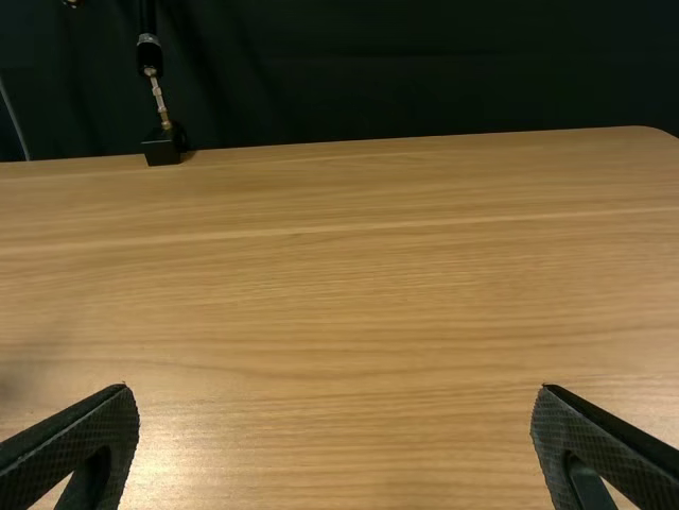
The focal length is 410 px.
Which is closest to the camera between point <208, 176> and point <90, 244>?
Of point <208, 176> and point <90, 244>, the one in front from the camera's view is point <90, 244>.
What distance is point <595, 130> from the camera at? Answer in millimetres.
From where the picture was taken, point <595, 130> is about 589mm away.
What depth does the camera see point <36, 347> at? Answer in millimetres.
The distance from the camera to point <36, 347> is 308mm.
How far is point <208, 176> to point <254, 270>? Answer in millimetres.
As the crow flies, point <208, 176> to point <254, 270> is 219mm.
Please identify which of point <610, 37> and point <254, 270> is nearest the camera.
Between point <610, 37> and point <254, 270>, the one more in the foreground is point <254, 270>.
distance from camera to point <301, 419>? Answer in millimetres.
Point <301, 419> appears at a camera distance of 249mm.
